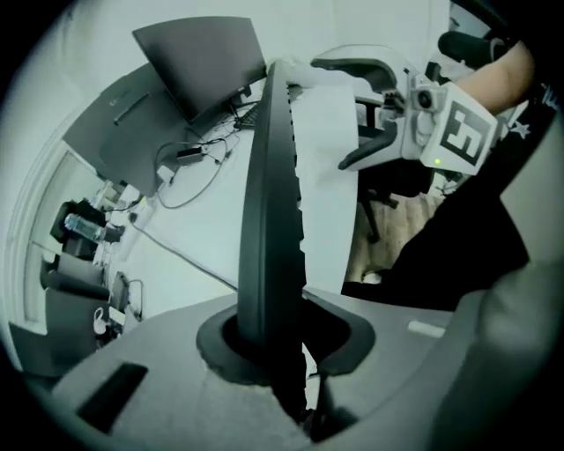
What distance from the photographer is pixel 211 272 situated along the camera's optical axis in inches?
8.47

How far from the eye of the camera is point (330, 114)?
0.38 meters

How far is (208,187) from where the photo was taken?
314 mm

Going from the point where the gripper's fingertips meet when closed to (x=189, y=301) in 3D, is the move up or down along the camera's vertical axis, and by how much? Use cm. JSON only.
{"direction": "down", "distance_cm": 9.2}

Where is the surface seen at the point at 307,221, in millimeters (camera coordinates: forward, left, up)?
(225, -42, 4)

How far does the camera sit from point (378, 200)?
40.07 inches

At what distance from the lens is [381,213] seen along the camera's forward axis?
38.30 inches

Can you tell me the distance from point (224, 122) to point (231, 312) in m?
0.70

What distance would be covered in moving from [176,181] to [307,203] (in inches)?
17.22

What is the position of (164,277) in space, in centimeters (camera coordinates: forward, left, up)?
(22.7, 26.4, -12.1)

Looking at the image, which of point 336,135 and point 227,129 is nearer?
point 336,135

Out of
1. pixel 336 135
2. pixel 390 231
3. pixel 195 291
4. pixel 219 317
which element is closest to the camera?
pixel 219 317

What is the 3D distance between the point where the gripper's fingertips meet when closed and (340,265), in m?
0.11

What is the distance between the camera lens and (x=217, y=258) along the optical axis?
225mm

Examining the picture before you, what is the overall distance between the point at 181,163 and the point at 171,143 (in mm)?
95

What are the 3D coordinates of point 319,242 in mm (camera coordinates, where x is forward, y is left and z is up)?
(205, -58, -30)

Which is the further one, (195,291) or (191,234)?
(191,234)

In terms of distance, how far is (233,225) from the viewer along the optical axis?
0.816 feet

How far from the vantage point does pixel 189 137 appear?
401 millimetres

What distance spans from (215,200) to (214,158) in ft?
0.60

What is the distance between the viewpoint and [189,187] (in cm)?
33.5

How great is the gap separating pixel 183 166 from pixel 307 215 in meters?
0.45

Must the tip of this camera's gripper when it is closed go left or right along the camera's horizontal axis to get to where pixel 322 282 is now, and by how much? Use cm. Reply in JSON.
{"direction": "right", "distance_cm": 5.0}

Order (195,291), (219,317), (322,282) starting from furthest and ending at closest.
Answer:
(195,291) > (322,282) > (219,317)

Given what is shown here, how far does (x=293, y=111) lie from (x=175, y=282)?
0.66m

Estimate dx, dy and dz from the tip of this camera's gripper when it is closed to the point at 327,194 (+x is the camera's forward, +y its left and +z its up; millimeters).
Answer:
(131, -76, 110)

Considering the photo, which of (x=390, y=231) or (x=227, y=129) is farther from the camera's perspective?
(x=390, y=231)
